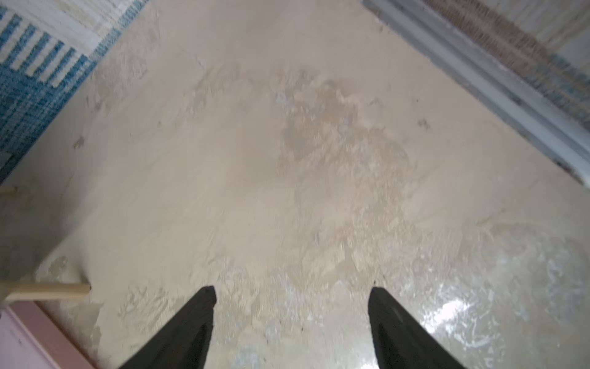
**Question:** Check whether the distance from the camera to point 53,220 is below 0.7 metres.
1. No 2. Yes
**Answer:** 2.

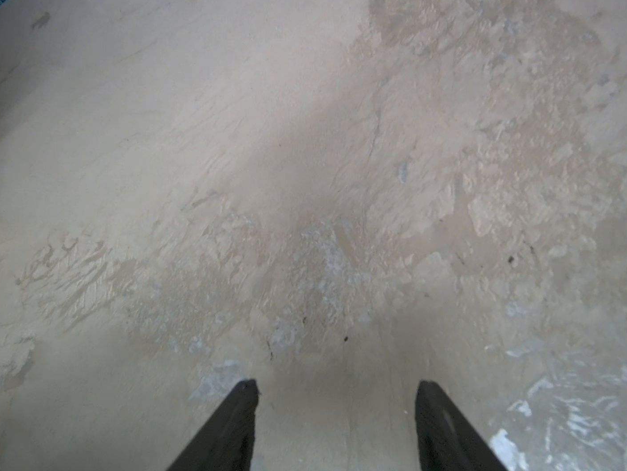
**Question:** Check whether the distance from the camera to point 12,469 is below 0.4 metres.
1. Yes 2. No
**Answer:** 1.

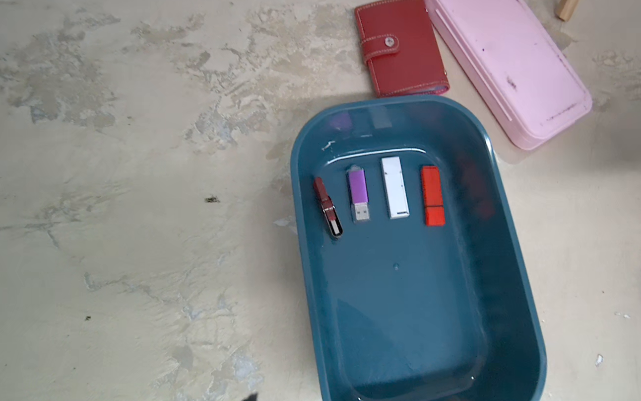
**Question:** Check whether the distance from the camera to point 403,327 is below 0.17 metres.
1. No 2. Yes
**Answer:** 1.

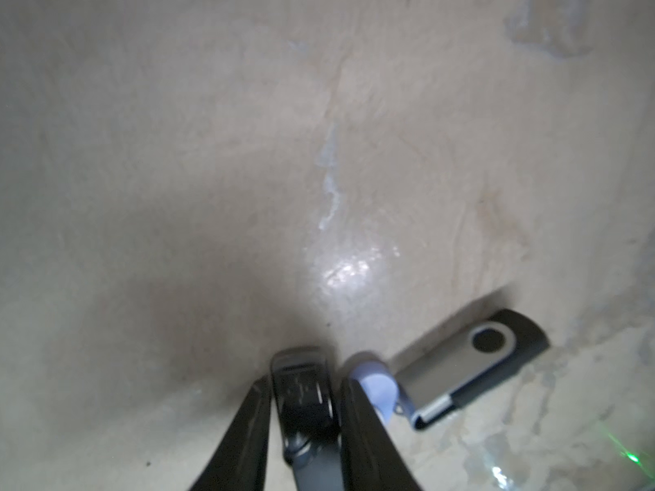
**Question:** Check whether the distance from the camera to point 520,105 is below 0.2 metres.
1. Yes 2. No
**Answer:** 1.

